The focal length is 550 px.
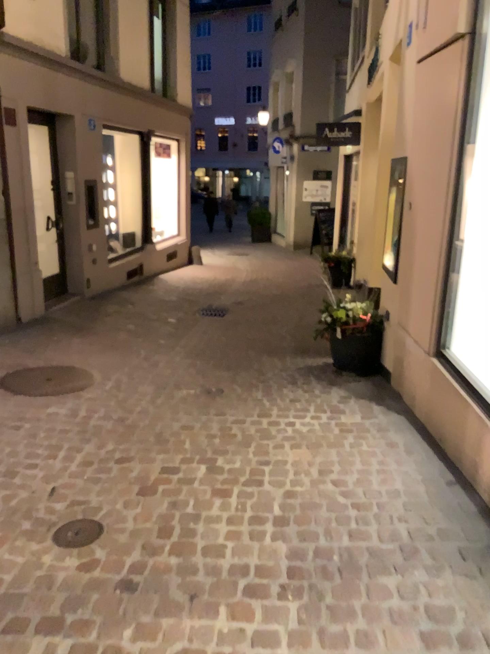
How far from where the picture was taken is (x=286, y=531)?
2.23m

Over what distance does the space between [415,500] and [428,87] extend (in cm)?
243

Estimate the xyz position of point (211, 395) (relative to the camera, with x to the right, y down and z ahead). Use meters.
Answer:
(-0.23, 0.54, 3.88)

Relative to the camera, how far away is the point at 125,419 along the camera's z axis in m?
3.45

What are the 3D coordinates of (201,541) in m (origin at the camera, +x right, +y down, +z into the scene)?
(-0.17, 0.89, 2.19)

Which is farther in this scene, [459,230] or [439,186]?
[439,186]

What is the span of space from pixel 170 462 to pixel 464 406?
4.94ft

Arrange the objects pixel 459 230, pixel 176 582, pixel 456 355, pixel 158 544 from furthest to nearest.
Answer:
pixel 456 355 > pixel 459 230 > pixel 158 544 > pixel 176 582

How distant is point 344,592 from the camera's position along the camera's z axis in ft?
6.14

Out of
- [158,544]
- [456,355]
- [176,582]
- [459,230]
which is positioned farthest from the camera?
[456,355]

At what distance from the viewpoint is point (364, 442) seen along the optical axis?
10.0ft

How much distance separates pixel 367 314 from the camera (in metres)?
4.31

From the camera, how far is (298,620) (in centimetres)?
176

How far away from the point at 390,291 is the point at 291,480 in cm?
210

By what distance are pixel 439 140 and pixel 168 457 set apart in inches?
95.5

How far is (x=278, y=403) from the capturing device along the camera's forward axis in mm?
3707

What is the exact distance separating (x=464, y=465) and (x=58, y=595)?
1.86 metres

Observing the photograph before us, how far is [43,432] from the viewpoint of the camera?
324 cm

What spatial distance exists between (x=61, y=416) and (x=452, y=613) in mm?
2529

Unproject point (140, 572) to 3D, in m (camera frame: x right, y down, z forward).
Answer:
(-0.38, 0.93, 2.02)

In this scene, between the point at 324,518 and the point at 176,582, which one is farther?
the point at 324,518

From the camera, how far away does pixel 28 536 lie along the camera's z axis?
224cm
